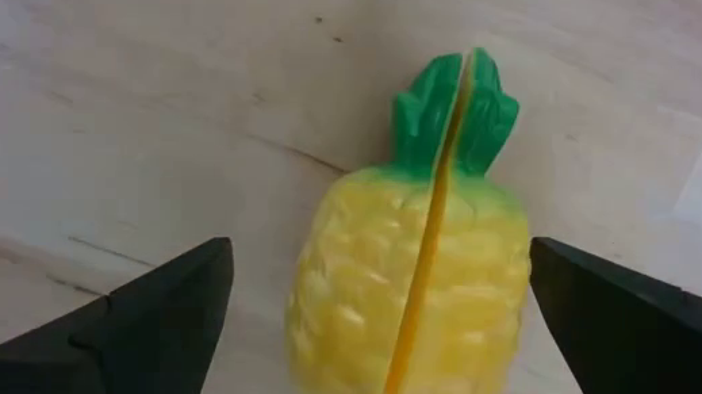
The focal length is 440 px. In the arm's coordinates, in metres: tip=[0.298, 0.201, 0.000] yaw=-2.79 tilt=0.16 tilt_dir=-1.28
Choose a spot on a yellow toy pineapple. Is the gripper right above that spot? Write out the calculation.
Yellow toy pineapple: pixel (415, 298)
Spot straight below the gripper: (393, 256)
Error right in the image: about 0.001 m
Error up in the image: about 0.005 m (measured in the arm's xy plane; from this camera angle, the point appears below the landing spot)
Image right, in the arm's axes = (cos(yaw), sin(yaw)) = (cos(-2.79), sin(-2.79)) = (-0.939, -0.344)
Image up, in the arm's axes = (-sin(yaw), cos(yaw)) = (0.344, -0.939)
Move = error right * image right + error up * image up = 0.001 * (-0.939, -0.344) + 0.005 * (0.344, -0.939) = (0.001, -0.005) m
New position = tip + move = (0.298, 0.201) + (0.001, -0.005) = (0.299, 0.196) m
Distance to move = sqrt(0.001^2 + (-0.005)^2) = 0.005 m
Lined up (within 0.02 m)? 0.005 < 0.02, so yes
